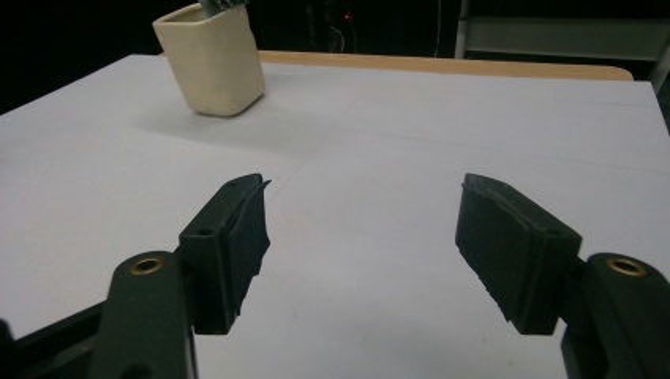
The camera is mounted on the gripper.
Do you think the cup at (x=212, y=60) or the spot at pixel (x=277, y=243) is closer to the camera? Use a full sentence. Between the cup at (x=212, y=60) and the spot at pixel (x=277, y=243), the lens is nearest to the spot at pixel (x=277, y=243).
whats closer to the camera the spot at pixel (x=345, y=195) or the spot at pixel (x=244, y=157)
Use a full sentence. Between the spot at pixel (x=244, y=157) and the spot at pixel (x=345, y=195), the nearer to the camera turns out to be the spot at pixel (x=345, y=195).
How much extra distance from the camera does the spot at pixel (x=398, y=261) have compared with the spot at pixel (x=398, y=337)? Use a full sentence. The spot at pixel (x=398, y=261) is farther from the camera than the spot at pixel (x=398, y=337) by 3.6 cm.
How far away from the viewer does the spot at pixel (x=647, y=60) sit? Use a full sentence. The z-distance from the camera to the spot at pixel (x=647, y=60) is 132.1 cm.
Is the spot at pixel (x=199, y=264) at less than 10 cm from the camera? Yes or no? yes
